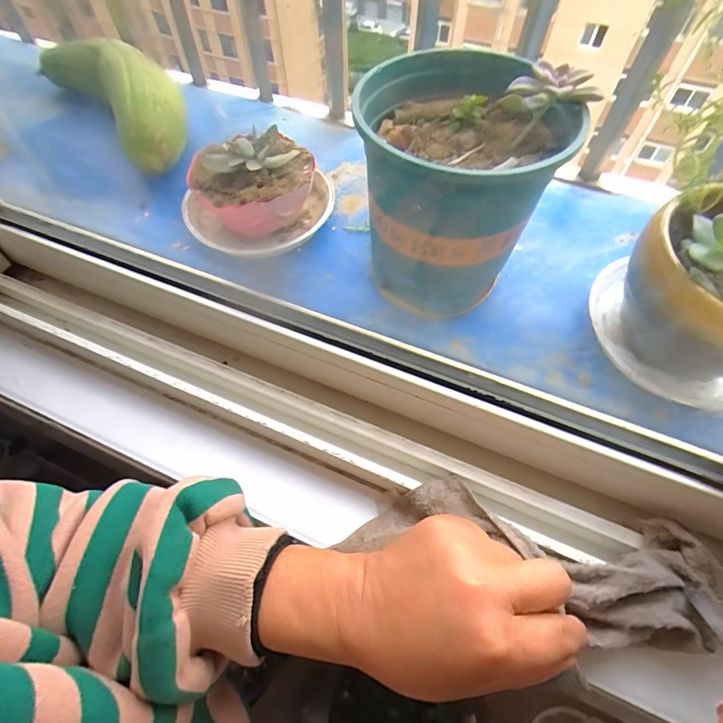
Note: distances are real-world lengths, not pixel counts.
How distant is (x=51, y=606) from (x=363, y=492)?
20.2 centimetres

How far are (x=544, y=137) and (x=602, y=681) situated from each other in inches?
15.29

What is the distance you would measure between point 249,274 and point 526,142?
275 mm

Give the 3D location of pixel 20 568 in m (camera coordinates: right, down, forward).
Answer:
(-0.190, 0.115, 0.231)

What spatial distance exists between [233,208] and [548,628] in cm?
39.7

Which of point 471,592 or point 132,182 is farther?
point 132,182

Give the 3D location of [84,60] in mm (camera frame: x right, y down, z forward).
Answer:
(-340, -370, 511)

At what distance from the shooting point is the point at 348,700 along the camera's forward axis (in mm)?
759

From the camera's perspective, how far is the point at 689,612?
25.9cm

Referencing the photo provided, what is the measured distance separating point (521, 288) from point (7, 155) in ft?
2.08

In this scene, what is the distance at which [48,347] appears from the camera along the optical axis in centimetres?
38.9

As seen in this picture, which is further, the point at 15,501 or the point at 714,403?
the point at 714,403

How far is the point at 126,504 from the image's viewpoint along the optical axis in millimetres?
276

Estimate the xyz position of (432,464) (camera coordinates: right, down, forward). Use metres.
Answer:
(0.054, 0.078, 0.316)

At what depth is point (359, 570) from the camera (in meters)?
0.24

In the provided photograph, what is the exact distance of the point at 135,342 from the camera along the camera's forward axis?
36.4 cm

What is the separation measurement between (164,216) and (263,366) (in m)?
0.23

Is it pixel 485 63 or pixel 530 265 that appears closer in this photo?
pixel 485 63

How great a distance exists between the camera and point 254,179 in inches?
15.92

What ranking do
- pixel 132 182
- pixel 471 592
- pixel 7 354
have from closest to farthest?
pixel 471 592
pixel 7 354
pixel 132 182

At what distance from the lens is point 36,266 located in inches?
15.68

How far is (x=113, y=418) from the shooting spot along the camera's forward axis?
0.35 meters

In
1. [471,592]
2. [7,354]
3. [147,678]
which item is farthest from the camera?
[7,354]
